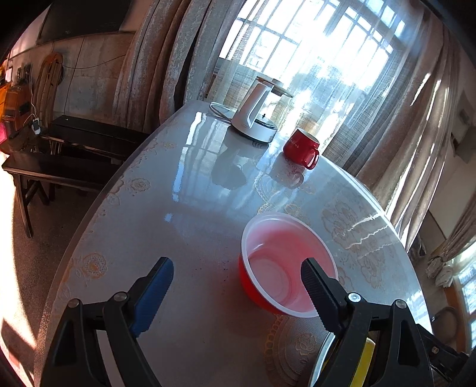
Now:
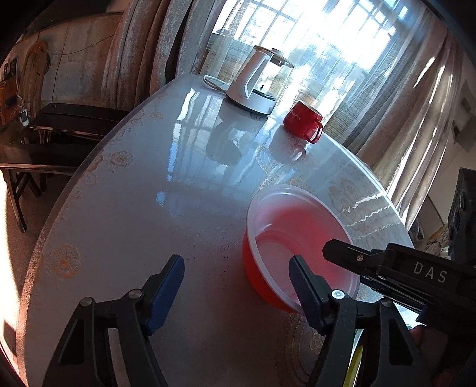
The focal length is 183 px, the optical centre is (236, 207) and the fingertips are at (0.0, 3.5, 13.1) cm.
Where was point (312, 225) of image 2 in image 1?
[300, 246]
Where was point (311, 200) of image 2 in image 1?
[299, 225]
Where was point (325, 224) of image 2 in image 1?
[312, 246]
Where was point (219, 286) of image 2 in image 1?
[219, 292]
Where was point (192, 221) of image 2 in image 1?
[198, 238]
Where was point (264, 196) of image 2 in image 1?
[257, 221]
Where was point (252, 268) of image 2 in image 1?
[246, 279]
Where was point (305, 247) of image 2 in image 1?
[293, 264]
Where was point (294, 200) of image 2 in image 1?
[284, 225]
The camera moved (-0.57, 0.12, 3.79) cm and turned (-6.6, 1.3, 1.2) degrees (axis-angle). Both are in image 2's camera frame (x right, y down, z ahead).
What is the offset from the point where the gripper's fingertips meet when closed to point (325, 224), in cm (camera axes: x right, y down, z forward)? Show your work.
In image 1: (312, 246)
Lens distortion: too large to triangulate
Estimated depth ≈ 16.5 cm
Right of the camera ≈ 8.8 cm
Down from the camera ≈ 1.7 cm
Offset = (right, down, depth) − fingertips = (8.8, 1.7, 16.5) − (0.0, 3.5, 13.1) = (8.8, -1.8, 3.4) cm
Would the fingertips close on that exact spot? no
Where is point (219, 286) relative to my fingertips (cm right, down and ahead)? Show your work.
In image 1: (219, 292)
Lens distortion: too large to triangulate
Estimated depth ≈ 13.2 cm
Right of the camera ≈ -1.3 cm
Down from the camera ≈ 6.0 cm
Offset = (right, down, depth) − fingertips = (-1.3, 6.0, 13.2) − (0.0, 3.5, 13.1) = (-1.3, 2.5, 0.1) cm
Would the fingertips close on that exact spot? no
